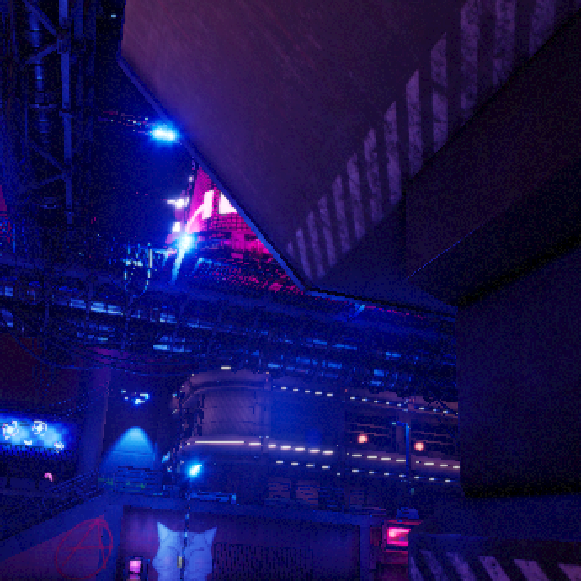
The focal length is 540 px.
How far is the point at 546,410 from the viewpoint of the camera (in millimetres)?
4396

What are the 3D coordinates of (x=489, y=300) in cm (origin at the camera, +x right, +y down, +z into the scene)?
(184, 15, 536)

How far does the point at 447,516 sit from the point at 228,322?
17628 millimetres

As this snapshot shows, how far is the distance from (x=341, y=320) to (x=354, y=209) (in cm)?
1560

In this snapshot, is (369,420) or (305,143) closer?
(305,143)

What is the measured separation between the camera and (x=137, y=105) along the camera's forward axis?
71.9 ft

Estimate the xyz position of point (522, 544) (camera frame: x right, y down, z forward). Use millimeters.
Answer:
(1623, 1798, 3729)

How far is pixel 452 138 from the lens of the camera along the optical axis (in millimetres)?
5853

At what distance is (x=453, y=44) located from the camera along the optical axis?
5420 mm

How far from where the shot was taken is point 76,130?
57.8 ft

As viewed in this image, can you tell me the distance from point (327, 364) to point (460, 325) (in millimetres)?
18660

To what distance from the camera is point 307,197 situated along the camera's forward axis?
25.7 feet

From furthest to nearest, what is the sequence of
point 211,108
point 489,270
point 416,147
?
1. point 211,108
2. point 416,147
3. point 489,270

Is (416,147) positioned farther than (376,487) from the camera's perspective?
No

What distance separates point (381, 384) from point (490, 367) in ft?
67.4

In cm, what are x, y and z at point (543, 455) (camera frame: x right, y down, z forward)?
(196, 132, 430)

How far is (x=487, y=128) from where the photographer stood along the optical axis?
5344 mm

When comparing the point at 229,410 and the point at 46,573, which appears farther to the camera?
the point at 229,410

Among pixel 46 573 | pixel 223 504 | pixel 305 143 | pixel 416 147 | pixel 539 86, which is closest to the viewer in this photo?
pixel 539 86

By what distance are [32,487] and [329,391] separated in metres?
18.8

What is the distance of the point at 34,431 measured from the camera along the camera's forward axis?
3368 centimetres

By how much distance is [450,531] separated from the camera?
4.46 m

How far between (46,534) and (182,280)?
41.2ft
